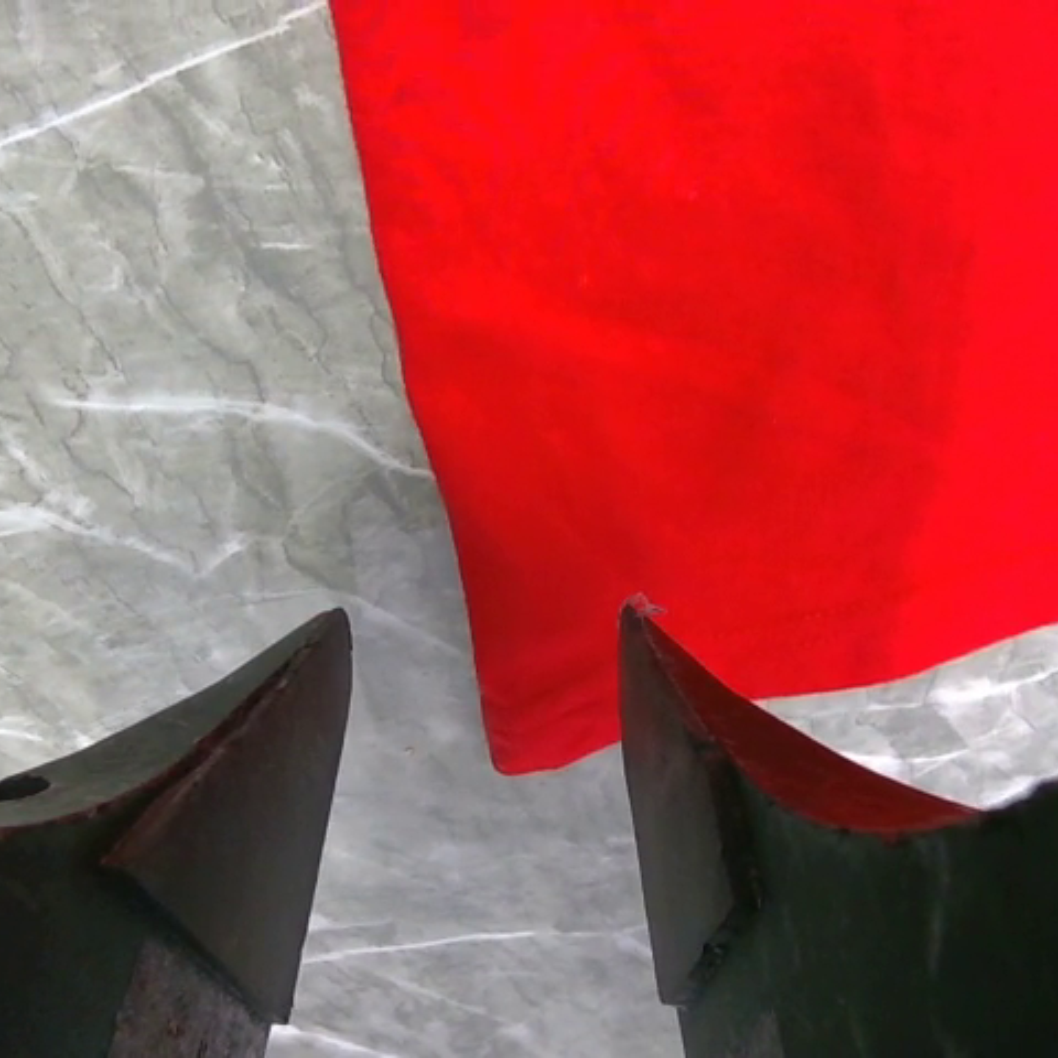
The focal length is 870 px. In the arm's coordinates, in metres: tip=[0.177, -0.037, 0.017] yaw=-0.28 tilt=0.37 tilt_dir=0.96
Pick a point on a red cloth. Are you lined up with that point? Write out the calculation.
Red cloth: at (794, 303)
Spot straight below the gripper: (476, 604)
Gap right in the picture ≈ 0.052 m
Gap up in the picture ≈ 0.052 m
Picture right, in the arm's axes = (cos(yaw), sin(yaw)) = (cos(-0.28), sin(-0.28)) = (0.961, -0.276)
Picture up, in the arm's axes = (-sin(yaw), cos(yaw)) = (0.276, 0.961)
Move = gap right × picture right + gap up × picture up = 0.052 × (0.961, -0.276) + 0.052 × (0.276, 0.961) = (0.064, 0.036) m
Goal = tip + move = (0.177, -0.037) + (0.064, 0.036) = (0.241, -0.001) m
Length of the move = √(0.064² + 0.036²) = 0.073 m
Lined up (within 0.02 m)? 0.073 ≥ 0.02, so no
